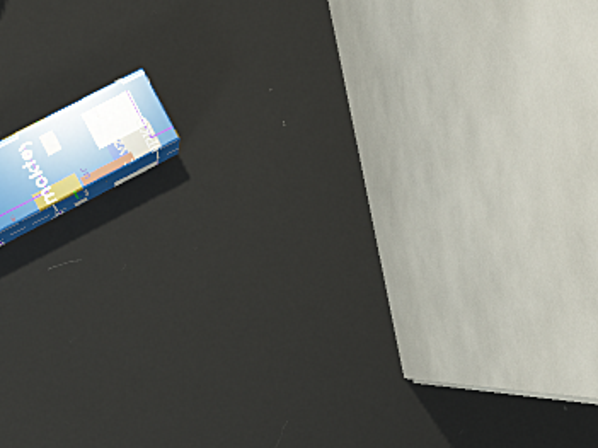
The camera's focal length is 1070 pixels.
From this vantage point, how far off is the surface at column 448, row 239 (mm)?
Approximately 471mm.
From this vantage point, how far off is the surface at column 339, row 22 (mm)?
Approximately 599mm.
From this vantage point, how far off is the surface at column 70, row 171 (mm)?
Approximately 540mm.
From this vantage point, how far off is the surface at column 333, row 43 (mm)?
Approximately 615mm.
